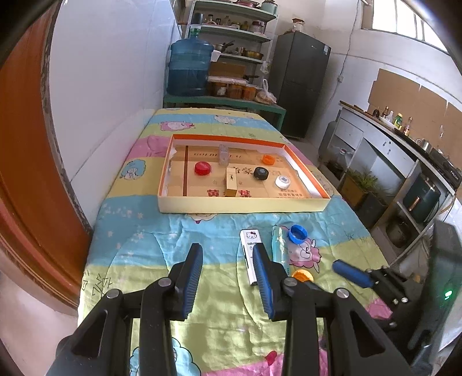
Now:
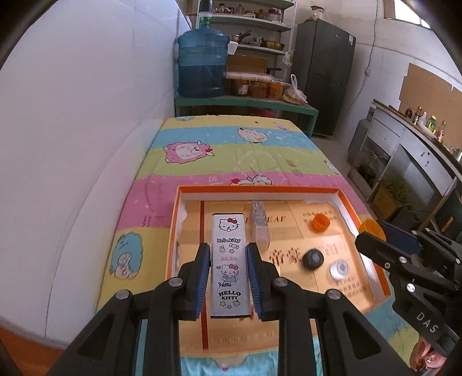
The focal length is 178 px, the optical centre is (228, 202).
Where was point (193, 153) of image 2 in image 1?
[180, 126]
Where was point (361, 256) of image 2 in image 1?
[303, 181]
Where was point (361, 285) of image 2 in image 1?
[303, 195]
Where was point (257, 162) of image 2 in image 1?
[226, 133]
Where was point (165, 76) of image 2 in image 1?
[159, 75]
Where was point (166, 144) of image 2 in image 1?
[160, 122]
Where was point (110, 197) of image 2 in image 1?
[124, 139]
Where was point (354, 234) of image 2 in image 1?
[296, 169]
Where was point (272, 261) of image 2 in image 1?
[231, 171]
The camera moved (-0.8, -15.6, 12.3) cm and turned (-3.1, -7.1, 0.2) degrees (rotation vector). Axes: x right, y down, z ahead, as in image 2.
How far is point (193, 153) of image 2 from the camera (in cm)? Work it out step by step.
Match in image 1: (180, 126)
Lens distortion: too large to triangulate
Depth ~ 40.1 cm
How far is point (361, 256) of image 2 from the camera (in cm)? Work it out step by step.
Match in image 1: (303, 181)
Lens distortion: too large to triangulate
Depth ~ 22.5 cm
